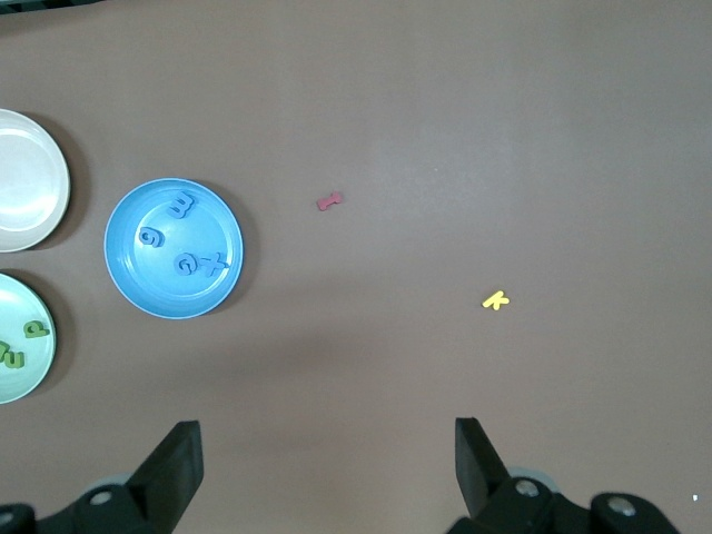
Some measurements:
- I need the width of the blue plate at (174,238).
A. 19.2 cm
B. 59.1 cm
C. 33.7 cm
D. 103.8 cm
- A
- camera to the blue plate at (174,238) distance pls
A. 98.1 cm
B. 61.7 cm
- B
